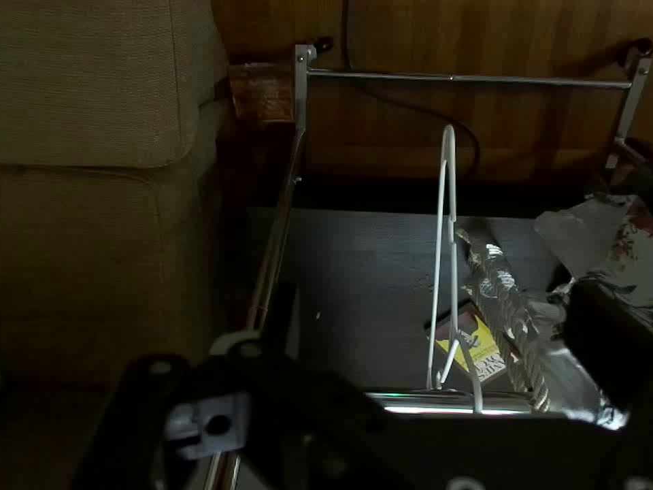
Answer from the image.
Q1. Estimate how far from the lens the spot at [587, 451] is.
A1. Approximately 8.6 cm.

Q2. Judge whether the spot at [281, 105] lies more than 80 cm away from the camera. Yes or no?
A2. Yes.

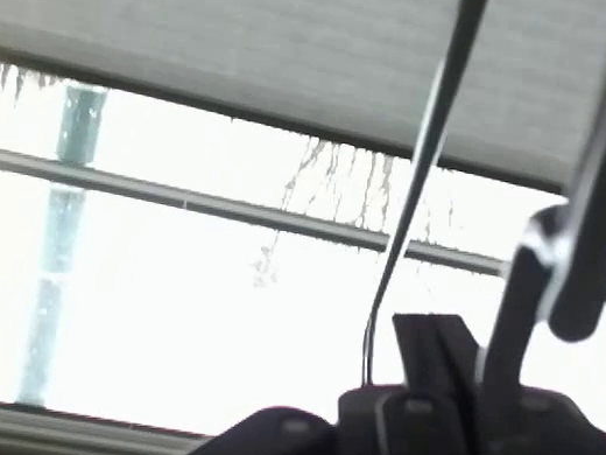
Q3. Estimate how far from the lens the spot at [325, 231] is.
A3. Approximately 108.6 cm.

Q4. Judge whether the spot at [210, 379] lies more than 190 cm away from the camera. Yes or no?
A4. No.

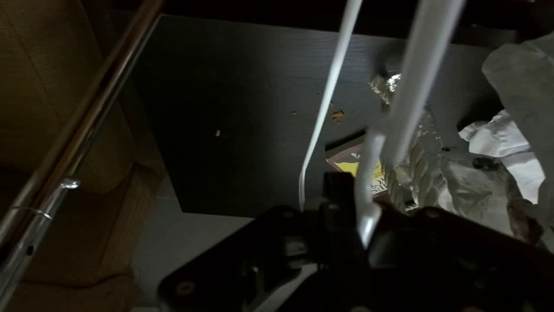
Q5. Estimate how far from the lens the spot at [300, 243] is.
A5. Approximately 12.1 cm.

Q6. Judge whether the spot at [67, 53] lies more than 120 cm away from the camera. Yes or no?
A6. No.

